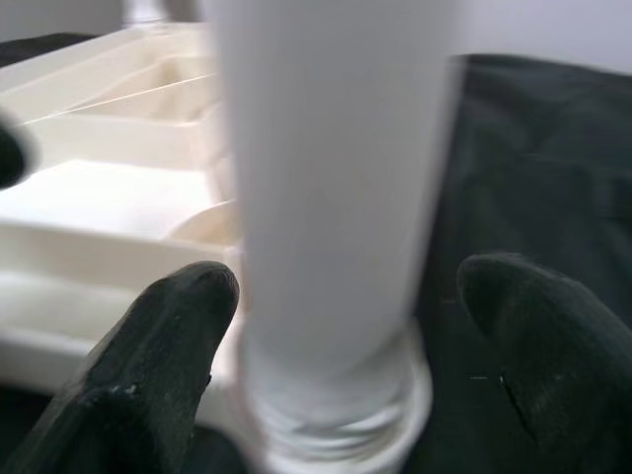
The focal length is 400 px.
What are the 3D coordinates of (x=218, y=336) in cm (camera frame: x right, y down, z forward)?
(-2.1, 2.2, 8.4)

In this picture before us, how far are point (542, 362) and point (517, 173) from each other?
250mm

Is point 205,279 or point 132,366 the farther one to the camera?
point 205,279

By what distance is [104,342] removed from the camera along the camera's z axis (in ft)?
0.210

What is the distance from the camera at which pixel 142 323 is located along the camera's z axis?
65 mm

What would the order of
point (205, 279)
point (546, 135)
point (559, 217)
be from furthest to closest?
1. point (546, 135)
2. point (559, 217)
3. point (205, 279)

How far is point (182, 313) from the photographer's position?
0.071 meters

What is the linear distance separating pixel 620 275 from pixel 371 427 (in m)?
0.173

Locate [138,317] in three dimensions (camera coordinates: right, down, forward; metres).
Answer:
(-0.030, 0.014, 0.067)

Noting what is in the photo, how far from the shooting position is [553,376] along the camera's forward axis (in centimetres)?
6.7

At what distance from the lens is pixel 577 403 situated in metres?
0.062

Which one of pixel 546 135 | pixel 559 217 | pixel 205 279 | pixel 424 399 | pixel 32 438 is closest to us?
pixel 32 438

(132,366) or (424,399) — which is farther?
(424,399)

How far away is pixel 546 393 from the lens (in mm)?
69

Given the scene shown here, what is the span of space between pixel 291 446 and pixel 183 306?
5.9cm

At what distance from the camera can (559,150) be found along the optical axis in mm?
315

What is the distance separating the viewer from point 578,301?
68 mm

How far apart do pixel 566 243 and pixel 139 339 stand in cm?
23.3

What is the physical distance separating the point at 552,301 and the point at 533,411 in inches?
0.81

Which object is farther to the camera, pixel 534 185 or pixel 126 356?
pixel 534 185

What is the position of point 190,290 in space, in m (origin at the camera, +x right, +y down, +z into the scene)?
(-0.025, 0.011, 0.078)

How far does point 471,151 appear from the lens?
0.311m

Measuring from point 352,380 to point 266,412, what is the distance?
2.6cm
